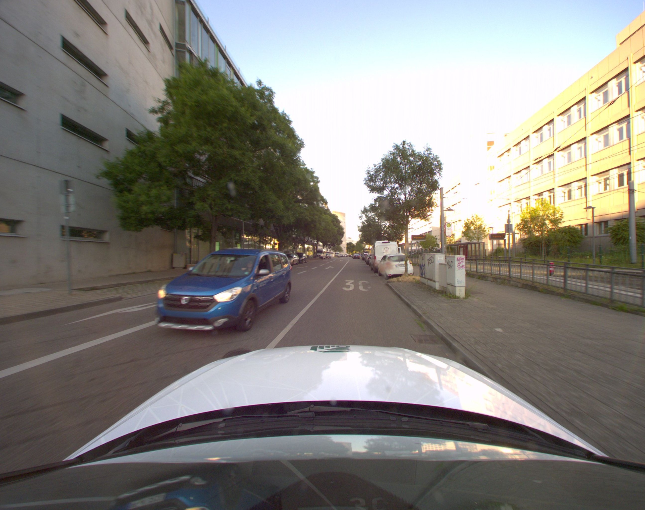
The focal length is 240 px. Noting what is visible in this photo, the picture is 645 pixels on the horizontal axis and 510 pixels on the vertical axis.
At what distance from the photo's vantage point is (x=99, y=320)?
18.4 feet

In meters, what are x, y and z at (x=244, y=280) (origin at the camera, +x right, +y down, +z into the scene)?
(-1.70, 0.55, 4.97)

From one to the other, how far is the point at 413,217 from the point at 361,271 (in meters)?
11.5

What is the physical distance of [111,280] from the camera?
11.3 meters

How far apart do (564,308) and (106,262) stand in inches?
687

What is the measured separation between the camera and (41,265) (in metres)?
8.73

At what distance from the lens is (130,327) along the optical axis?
5177 mm

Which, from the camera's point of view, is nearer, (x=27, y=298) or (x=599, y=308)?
(x=599, y=308)

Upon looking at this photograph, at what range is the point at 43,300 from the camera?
680 centimetres

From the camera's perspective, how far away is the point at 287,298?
7709 millimetres

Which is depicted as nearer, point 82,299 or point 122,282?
point 82,299

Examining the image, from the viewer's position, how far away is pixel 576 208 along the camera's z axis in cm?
2930

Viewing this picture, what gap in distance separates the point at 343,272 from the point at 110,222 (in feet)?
53.0

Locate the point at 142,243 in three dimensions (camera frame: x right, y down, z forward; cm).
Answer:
(-1067, -58, 1396)

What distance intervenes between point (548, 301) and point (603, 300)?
3.56ft

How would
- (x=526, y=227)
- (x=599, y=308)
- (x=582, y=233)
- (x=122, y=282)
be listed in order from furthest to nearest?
(x=582, y=233)
(x=526, y=227)
(x=122, y=282)
(x=599, y=308)

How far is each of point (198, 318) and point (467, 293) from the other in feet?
25.7

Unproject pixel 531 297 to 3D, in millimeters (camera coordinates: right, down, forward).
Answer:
(6604, 1395, 7797)

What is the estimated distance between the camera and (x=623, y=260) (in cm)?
1780

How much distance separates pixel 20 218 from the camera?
8169 mm

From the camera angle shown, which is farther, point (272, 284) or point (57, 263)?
point (57, 263)

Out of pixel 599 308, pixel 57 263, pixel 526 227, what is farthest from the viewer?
pixel 526 227

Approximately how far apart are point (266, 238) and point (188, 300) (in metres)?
30.4
